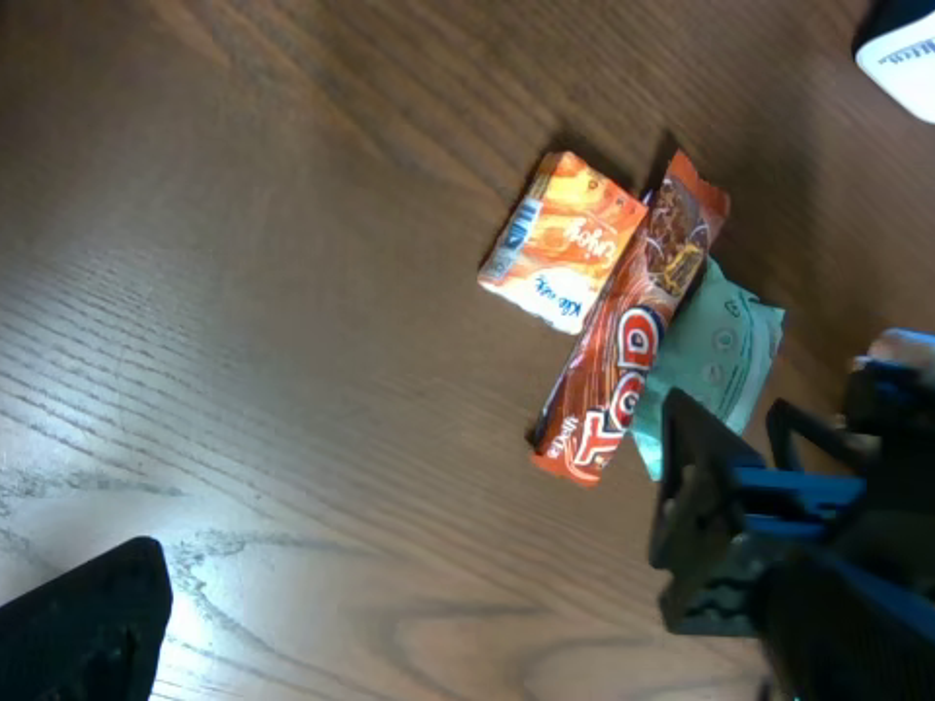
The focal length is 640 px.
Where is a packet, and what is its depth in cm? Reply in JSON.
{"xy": [589, 409], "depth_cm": 33.3}
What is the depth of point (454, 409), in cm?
33.2
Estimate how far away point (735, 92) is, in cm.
33.6
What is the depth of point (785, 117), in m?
0.349
